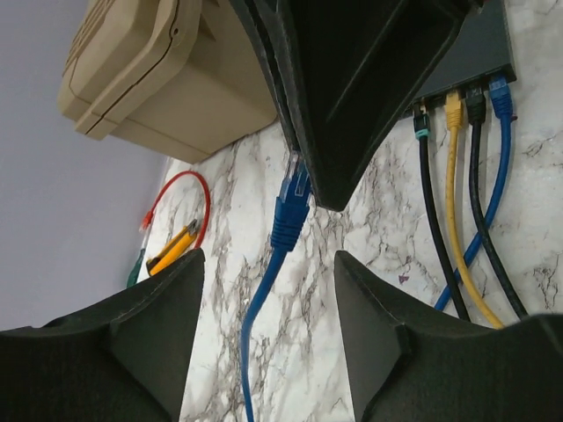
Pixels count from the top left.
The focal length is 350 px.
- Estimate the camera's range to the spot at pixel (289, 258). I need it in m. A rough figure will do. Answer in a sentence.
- From where the picture was taken, the spot at pixel (289, 258) is about 0.38 m away.
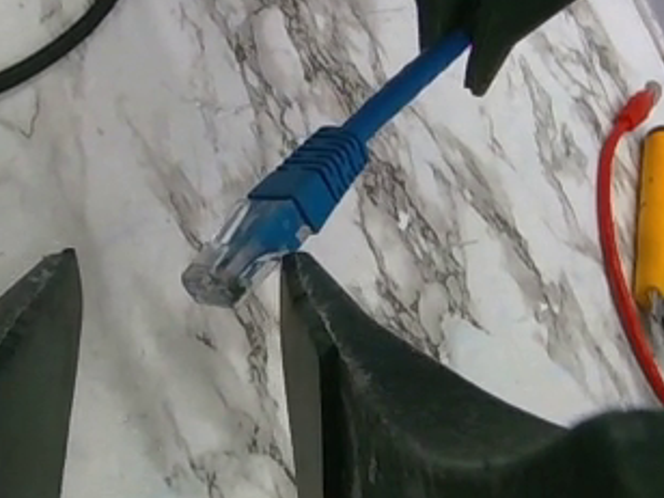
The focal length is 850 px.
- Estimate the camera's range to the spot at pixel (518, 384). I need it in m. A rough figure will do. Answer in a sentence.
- From where the picture was taken, the spot at pixel (518, 384) is about 0.36 m away.
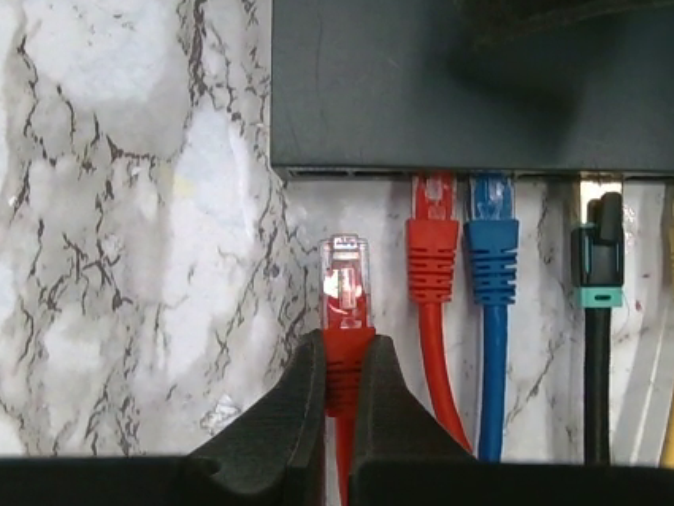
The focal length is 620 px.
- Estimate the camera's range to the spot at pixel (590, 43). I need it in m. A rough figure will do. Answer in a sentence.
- From where the picture was taken, the spot at pixel (590, 43) is about 0.15 m away.
